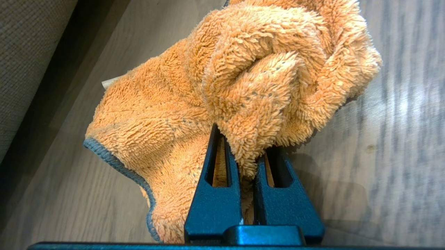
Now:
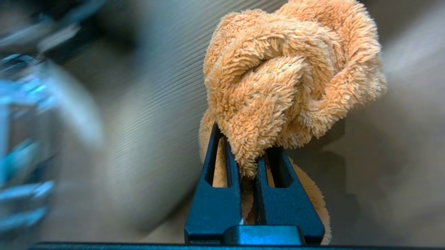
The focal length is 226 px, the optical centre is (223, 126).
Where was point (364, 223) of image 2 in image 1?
out of view
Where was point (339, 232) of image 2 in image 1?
out of view
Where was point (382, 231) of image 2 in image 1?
out of view
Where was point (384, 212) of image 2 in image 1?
out of view
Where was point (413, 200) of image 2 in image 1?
out of view
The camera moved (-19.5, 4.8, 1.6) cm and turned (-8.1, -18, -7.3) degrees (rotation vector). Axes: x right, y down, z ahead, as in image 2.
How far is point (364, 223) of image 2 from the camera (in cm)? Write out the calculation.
Same point in image 1: out of view, so can't triangulate
Depth by eye: about 20.4 cm
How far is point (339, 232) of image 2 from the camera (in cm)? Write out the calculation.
Same point in image 1: out of view, so can't triangulate
Depth by eye: about 21.8 cm
